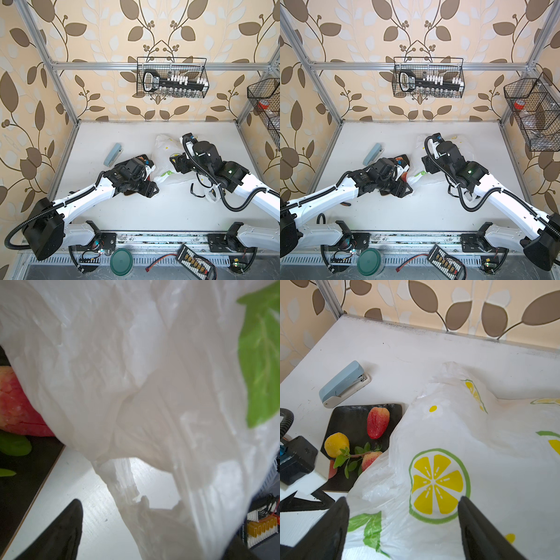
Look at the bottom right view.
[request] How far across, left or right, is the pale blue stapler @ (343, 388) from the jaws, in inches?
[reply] 6.4 in to the left
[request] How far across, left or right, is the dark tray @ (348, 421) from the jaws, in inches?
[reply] 5.4 in to the left
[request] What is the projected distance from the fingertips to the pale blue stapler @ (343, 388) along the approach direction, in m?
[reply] 0.372 m
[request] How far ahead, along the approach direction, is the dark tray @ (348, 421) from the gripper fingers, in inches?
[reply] 12.0 in
